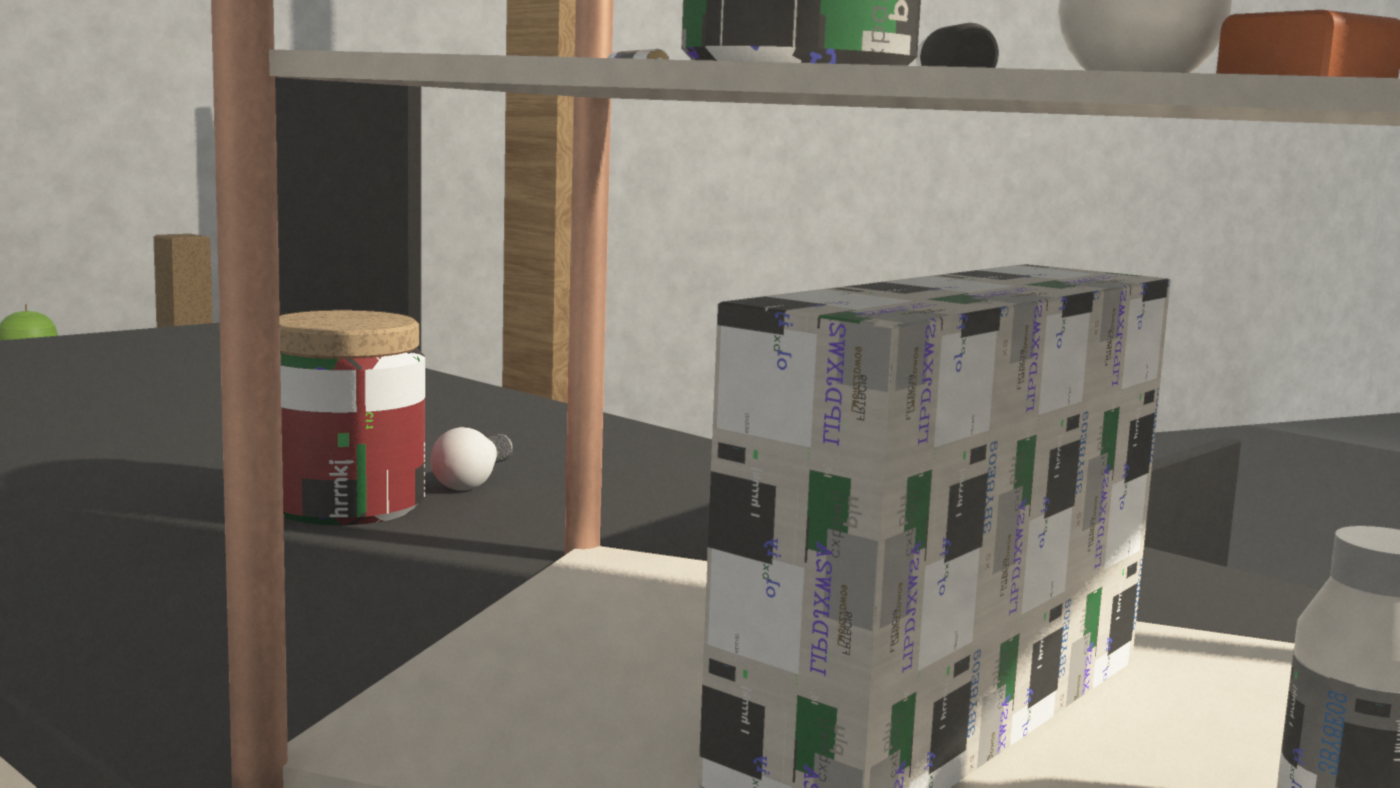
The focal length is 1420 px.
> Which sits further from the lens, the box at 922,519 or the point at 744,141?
The point at 744,141
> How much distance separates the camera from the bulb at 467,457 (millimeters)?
Approximately 818 millimetres
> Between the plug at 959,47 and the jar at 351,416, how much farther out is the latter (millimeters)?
Approximately 237 millimetres
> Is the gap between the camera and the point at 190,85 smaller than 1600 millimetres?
No
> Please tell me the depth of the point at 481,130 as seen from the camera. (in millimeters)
Approximately 3580 millimetres
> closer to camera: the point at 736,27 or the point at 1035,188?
The point at 736,27
